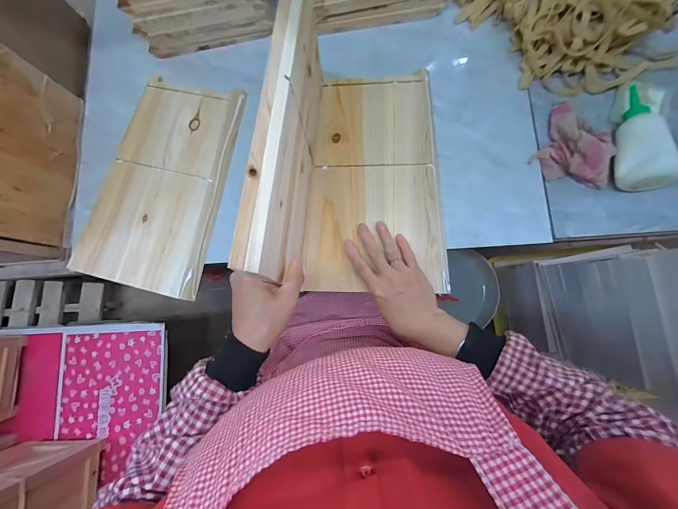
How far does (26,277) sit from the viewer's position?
0.541 meters

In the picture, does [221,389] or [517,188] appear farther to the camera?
[517,188]

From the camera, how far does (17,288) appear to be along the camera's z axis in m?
1.150

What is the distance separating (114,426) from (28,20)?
33.91 inches

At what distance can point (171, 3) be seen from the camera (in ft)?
1.505

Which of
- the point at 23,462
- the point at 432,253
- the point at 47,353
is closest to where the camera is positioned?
the point at 432,253

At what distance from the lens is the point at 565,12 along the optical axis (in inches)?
16.93

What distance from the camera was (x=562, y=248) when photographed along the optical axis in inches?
42.73

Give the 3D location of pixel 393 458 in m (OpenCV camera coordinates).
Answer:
(0.034, 0.129, 0.182)

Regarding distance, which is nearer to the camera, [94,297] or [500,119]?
[500,119]

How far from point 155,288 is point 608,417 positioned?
59.2 cm

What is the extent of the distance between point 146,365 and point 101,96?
0.623 meters

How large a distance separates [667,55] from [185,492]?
86.2 cm

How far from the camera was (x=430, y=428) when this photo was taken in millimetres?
186

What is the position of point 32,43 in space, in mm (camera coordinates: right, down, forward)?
(-525, -363, 493)

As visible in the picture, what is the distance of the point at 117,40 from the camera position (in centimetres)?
55.9

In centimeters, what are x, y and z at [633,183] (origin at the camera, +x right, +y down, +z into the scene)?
(43.1, -10.4, 42.1)

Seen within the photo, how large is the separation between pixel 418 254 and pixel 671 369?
0.341 metres

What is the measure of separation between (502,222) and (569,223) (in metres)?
0.094

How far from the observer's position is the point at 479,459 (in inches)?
6.73

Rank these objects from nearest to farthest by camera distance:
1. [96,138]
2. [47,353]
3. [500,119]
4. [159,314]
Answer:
[500,119], [96,138], [47,353], [159,314]

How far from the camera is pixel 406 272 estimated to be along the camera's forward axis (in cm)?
40.5

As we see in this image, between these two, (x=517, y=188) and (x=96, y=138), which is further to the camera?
(x=96, y=138)
